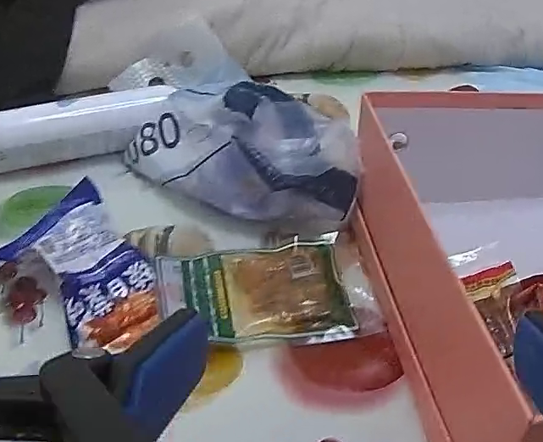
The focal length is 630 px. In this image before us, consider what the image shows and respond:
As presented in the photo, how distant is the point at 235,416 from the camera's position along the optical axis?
39.1 centimetres

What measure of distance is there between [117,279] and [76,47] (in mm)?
349

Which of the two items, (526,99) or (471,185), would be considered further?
(471,185)

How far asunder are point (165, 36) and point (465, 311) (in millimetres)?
508

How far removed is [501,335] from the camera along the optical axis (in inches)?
15.89

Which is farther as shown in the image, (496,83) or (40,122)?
(496,83)

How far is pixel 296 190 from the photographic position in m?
0.51

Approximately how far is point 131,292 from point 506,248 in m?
0.32

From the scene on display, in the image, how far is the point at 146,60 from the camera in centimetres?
69.0

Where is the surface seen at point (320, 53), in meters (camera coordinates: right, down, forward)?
(0.060, -0.211, 0.776)

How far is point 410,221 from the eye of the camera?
39.4cm

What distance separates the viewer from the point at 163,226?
1.769ft

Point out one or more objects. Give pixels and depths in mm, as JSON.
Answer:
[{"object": "green-edged snack packet", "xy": [268, 291], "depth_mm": 473}, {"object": "white roll", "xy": [67, 138], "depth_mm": 582}, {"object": "blue-and-white snack packet", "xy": [100, 277], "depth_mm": 465}, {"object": "salmon-pink open box", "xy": [440, 321], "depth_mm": 348}, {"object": "crumpled plastic bag", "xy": [252, 159], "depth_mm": 507}]

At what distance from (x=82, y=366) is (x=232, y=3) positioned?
0.73m

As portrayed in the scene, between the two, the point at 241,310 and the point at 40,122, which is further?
the point at 40,122

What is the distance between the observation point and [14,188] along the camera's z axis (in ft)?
1.88

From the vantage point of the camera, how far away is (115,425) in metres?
0.08

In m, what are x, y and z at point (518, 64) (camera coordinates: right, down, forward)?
(0.345, -0.219, 0.826)
